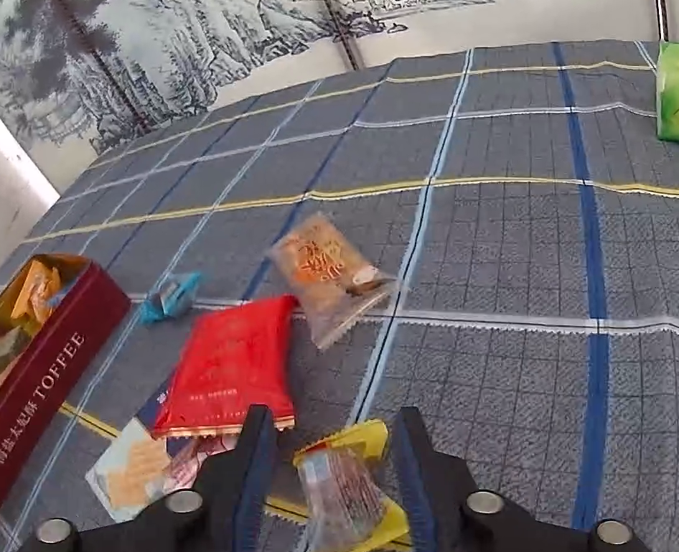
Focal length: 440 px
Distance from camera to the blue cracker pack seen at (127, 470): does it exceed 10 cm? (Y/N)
Y
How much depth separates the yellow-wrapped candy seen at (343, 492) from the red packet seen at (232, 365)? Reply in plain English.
The gap is 4.4 cm.
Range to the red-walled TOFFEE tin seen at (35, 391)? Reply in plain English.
About 26.3 cm.
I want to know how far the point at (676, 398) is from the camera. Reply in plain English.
Approximately 13.9 cm.
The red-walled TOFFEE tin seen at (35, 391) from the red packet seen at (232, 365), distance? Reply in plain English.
Roughly 19.3 cm.
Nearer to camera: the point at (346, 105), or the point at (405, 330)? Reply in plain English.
Looks like the point at (405, 330).
